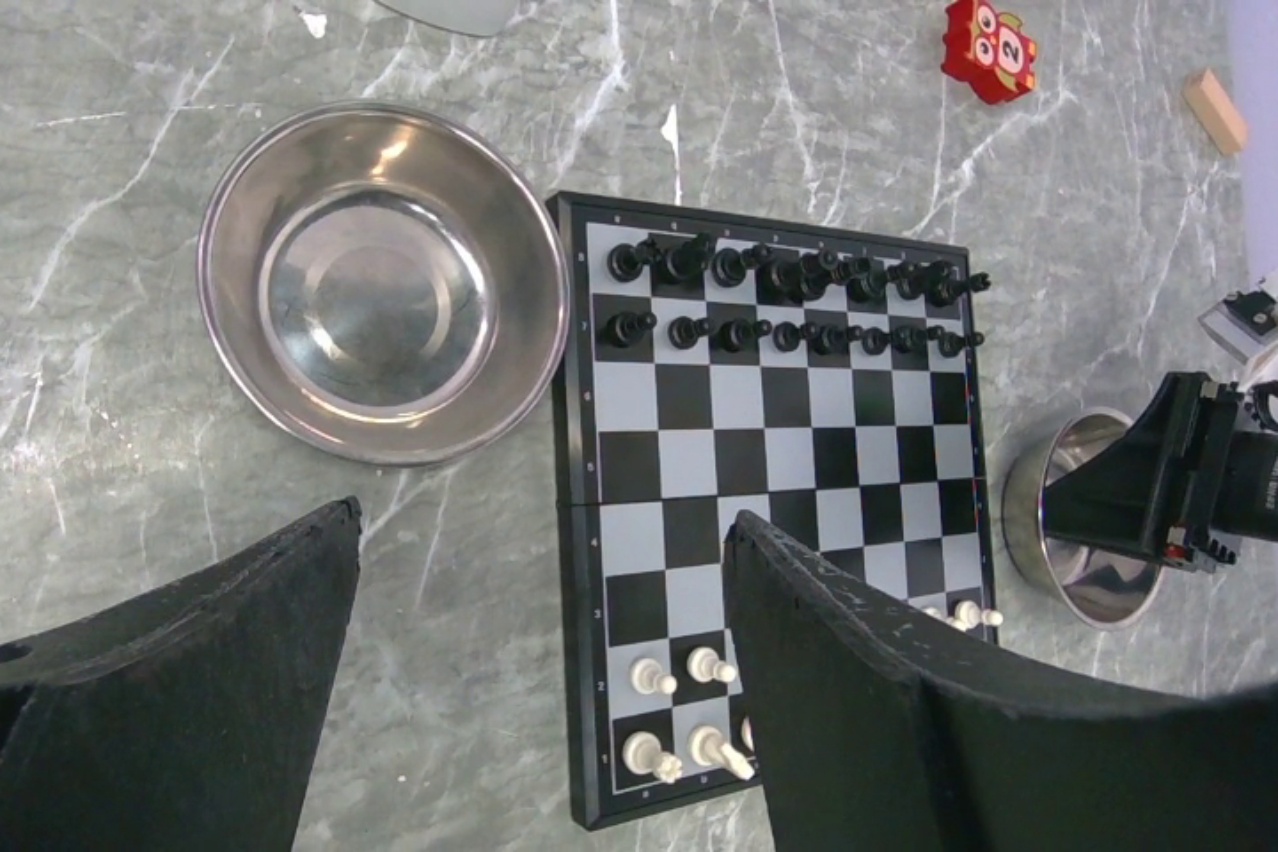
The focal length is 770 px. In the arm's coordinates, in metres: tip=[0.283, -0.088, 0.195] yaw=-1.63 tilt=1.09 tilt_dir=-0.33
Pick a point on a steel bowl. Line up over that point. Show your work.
Steel bowl: pixel (382, 270)
Where the gripper would land: (353, 528)
Error right in the image ≈ 0.005 m
Error up in the image ≈ 0.107 m
Image right, in the arm's axes = (cos(yaw), sin(yaw)) = (cos(-1.63), sin(-1.63)) = (-0.059, -0.998)
Image up, in the arm's axes = (-sin(yaw), cos(yaw)) = (0.998, -0.059)
Move = error right * image right + error up * image up = 0.005 * (-0.059, -0.998) + 0.107 * (0.998, -0.059) = (0.106, -0.011) m
Target = tip + move = (0.283, -0.088) + (0.106, -0.011) = (0.389, -0.099) m
Distance to move = sqrt(0.106^2 + (-0.011)^2) = 0.107 m
Lined up before moving (within 0.02 m)? 0.107 >= 0.02, so no
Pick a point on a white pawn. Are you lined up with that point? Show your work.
White pawn: pixel (707, 666)
Where the gripper would land: (353, 528)
Error right in the image ≈ 0.160 m
Error up in the image ≈ -0.062 m
Image right, in the arm's axes = (cos(yaw), sin(yaw)) = (cos(-1.63), sin(-1.63)) = (-0.059, -0.998)
Image up, in the arm's axes = (-sin(yaw), cos(yaw)) = (0.998, -0.059)
Move = error right * image right + error up * image up = 0.160 * (-0.059, -0.998) + (-0.062) * (0.998, -0.059) = (-0.071, -0.156) m
Target = tip + move = (0.283, -0.088) + (-0.071, -0.156) = (0.212, -0.244) m
Distance to move = sqrt((-0.071)^2 + (-0.156)^2) = 0.171 m
Lined up (within 0.02 m)? 0.171 >= 0.02, so no
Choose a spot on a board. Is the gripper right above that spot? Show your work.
Board: pixel (826, 442)
Where the gripper would land: (353, 528)
Error right in the image ≈ 0.239 m
Error up in the image ≈ 0.048 m
Image right, in the arm's axes = (cos(yaw), sin(yaw)) = (cos(-1.63), sin(-1.63)) = (-0.059, -0.998)
Image up, in the arm's axes = (-sin(yaw), cos(yaw)) = (0.998, -0.059)
Move = error right * image right + error up * image up = 0.239 * (-0.059, -0.998) + 0.048 * (0.998, -0.059) = (0.034, -0.241) m
Target = tip + move = (0.283, -0.088) + (0.034, -0.241) = (0.317, -0.329) m
Distance to move = sqrt(0.034^2 + (-0.241)^2) = 0.243 m
Lined up (within 0.02 m)? 0.243 >= 0.02, so no
